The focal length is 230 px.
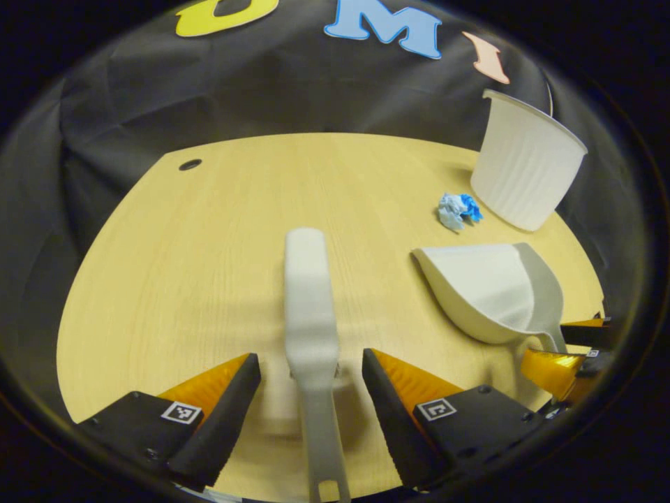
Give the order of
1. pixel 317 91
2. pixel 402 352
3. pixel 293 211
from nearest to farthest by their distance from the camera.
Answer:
pixel 402 352 < pixel 293 211 < pixel 317 91

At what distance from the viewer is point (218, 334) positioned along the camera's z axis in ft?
0.609

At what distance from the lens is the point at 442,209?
0.321 meters

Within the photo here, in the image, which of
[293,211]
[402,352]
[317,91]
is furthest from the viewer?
[317,91]

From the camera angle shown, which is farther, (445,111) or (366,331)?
(445,111)

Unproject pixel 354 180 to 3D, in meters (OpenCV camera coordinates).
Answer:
(0.037, -0.145, 0.385)

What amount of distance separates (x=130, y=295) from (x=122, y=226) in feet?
0.654

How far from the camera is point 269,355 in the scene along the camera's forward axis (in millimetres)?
180

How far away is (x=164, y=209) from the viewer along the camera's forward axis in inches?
12.02

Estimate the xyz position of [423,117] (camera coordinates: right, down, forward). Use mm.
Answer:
(292, -472, 541)

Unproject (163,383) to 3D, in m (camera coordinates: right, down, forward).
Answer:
(-0.165, 0.151, 0.135)

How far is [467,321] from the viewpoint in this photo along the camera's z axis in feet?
0.655

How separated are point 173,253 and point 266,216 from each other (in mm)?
147

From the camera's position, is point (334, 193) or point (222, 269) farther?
point (334, 193)

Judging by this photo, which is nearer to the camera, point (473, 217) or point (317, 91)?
point (473, 217)

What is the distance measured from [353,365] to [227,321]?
134 mm

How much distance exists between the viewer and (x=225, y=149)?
473 mm

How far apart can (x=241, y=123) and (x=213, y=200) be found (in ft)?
1.195

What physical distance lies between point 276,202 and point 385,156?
310 mm

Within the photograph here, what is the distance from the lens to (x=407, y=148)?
1.745 ft

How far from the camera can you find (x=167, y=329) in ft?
0.580

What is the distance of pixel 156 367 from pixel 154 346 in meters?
0.027

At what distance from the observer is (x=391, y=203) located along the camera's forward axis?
0.348 metres
